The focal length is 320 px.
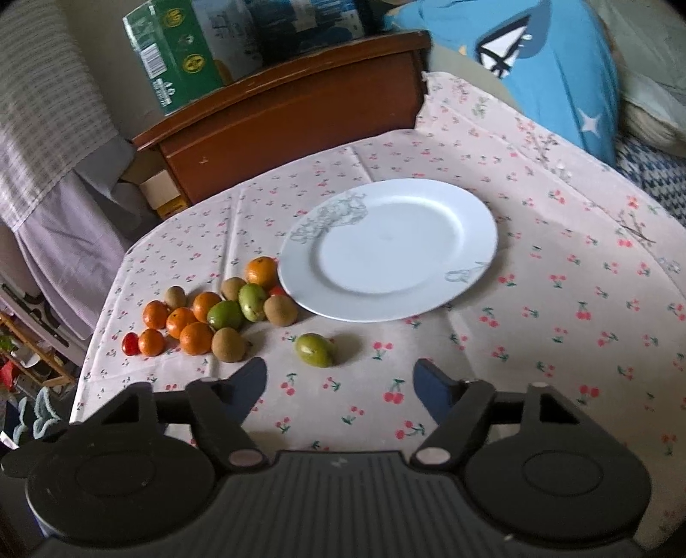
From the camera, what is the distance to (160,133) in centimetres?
40.8

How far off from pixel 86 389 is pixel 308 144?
0.484 metres

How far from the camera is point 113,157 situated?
57.4cm

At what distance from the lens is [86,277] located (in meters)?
0.578

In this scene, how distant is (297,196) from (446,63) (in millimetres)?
292

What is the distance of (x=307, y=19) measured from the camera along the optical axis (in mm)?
488

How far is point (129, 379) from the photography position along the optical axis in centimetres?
27.7

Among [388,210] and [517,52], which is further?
[388,210]

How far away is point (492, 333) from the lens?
20.4 cm

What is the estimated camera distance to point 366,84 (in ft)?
1.380

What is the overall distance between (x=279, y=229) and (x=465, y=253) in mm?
224

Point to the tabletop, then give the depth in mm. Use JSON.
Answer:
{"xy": [557, 344], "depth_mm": 180}

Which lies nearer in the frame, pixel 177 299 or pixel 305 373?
pixel 305 373

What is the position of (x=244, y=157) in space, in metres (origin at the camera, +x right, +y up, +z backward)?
(-0.157, 0.216, -0.480)

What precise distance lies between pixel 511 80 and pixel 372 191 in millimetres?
204

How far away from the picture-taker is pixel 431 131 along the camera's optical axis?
444 mm

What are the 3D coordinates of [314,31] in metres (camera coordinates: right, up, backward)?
(-0.051, 0.537, -0.509)
